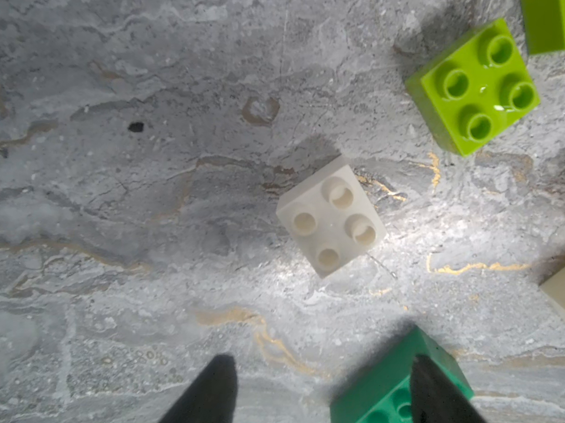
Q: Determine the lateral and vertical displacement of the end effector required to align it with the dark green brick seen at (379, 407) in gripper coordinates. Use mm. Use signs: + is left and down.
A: [-25, 56]
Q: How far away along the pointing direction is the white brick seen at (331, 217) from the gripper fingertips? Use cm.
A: 3.8
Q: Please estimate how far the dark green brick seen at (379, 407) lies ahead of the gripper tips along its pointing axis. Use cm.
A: 2.6
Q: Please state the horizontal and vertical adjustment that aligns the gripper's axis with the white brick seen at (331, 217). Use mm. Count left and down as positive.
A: [-2, -32]
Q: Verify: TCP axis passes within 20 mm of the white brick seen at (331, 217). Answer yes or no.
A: no
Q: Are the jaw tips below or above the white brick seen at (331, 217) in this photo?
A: below
